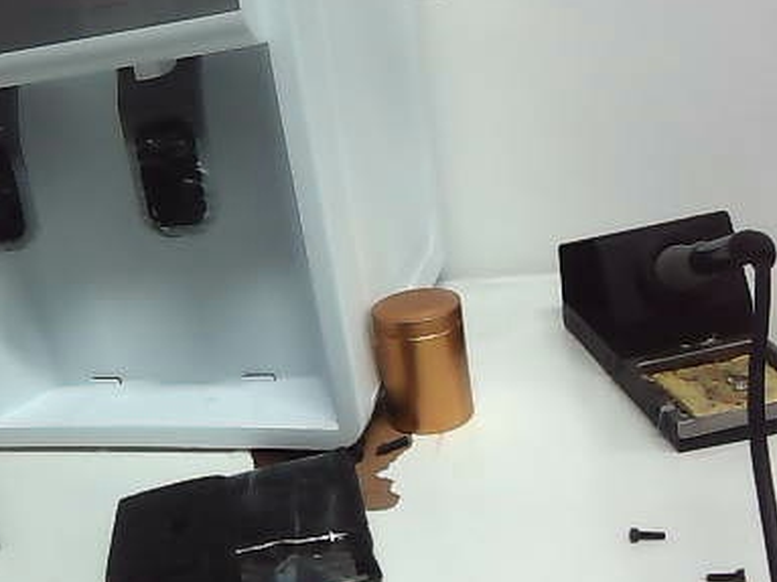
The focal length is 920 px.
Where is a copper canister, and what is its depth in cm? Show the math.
Position in the image: (416, 323)
Edges: (412, 291), (431, 432)
Apparent size = sqrt((431 - 412)^2 + (432 - 291)^2) = 142 px
Actual size ≈ 7.2 cm
Depth = focal length * actual size / apparent size = 920 * 7.2 / 142 = 46.6 cm
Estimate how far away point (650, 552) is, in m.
0.354
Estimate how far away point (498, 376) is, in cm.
50.5
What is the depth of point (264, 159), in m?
0.444
